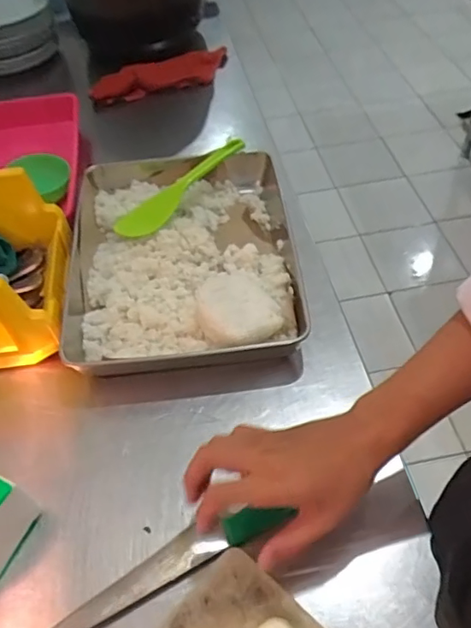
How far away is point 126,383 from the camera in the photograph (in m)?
0.626

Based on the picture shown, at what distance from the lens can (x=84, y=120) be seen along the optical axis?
40.93 inches

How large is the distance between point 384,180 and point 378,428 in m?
1.991

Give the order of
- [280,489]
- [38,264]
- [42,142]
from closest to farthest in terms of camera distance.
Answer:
[280,489], [38,264], [42,142]

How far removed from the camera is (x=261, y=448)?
45.1cm

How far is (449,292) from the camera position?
5.905ft

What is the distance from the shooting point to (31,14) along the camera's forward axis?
4.115ft

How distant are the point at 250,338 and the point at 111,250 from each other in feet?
0.820

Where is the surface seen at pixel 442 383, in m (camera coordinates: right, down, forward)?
(0.161, 0.054, 0.416)

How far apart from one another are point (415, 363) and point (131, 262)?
1.334 ft

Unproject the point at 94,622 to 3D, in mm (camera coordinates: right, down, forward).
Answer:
(-121, 264, 457)

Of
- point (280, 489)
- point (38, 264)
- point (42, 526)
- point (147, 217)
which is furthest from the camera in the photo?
point (147, 217)

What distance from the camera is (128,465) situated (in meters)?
0.563

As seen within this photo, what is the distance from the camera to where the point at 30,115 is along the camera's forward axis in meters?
1.005

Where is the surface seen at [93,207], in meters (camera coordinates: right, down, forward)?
(-0.206, -0.154, 0.781)

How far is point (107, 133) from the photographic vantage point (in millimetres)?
1098

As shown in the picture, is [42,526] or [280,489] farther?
[42,526]

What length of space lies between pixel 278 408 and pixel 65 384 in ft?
0.818

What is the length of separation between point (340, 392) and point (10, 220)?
47.5 centimetres

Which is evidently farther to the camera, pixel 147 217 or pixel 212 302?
pixel 147 217

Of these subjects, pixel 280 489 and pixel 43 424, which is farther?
pixel 43 424

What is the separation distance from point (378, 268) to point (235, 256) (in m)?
1.328

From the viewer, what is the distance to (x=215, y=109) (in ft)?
3.166
